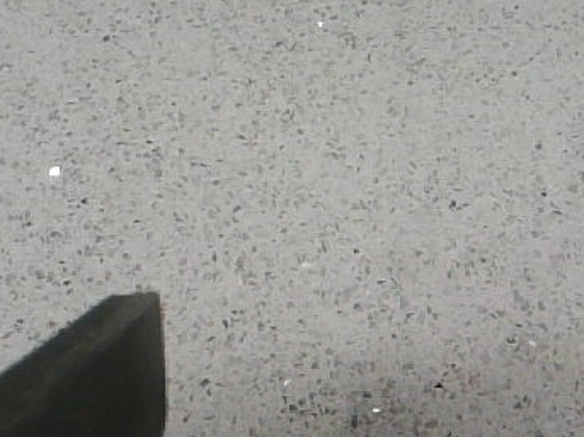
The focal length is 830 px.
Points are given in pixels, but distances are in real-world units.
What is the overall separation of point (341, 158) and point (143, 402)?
0.674 feet

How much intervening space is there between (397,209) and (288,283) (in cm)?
4.6

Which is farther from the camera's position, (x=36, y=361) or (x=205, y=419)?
(x=205, y=419)

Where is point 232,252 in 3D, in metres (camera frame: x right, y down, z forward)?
(-0.020, 0.012, 0.298)

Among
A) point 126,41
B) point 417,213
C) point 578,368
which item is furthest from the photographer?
point 126,41

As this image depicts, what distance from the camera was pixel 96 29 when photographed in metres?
0.340

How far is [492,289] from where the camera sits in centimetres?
28.3

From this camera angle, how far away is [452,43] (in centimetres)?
32.3

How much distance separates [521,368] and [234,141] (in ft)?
0.430

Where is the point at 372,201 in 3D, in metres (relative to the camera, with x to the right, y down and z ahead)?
(0.029, -0.006, 0.300)

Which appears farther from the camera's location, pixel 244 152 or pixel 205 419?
pixel 244 152

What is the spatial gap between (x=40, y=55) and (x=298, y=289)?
0.142 metres

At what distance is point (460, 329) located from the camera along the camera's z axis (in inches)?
10.98

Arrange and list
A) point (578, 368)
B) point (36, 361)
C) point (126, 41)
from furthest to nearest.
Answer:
1. point (126, 41)
2. point (578, 368)
3. point (36, 361)

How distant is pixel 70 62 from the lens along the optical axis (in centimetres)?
33.5

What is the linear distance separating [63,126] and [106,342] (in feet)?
0.777

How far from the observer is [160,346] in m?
0.119

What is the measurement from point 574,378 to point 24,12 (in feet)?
0.828

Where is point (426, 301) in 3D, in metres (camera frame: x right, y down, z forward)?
(0.046, 0.028, 0.284)

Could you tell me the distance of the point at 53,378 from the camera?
0.301ft

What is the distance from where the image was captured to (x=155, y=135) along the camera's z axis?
319 millimetres

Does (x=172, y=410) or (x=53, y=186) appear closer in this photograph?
(x=172, y=410)

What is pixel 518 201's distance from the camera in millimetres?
295
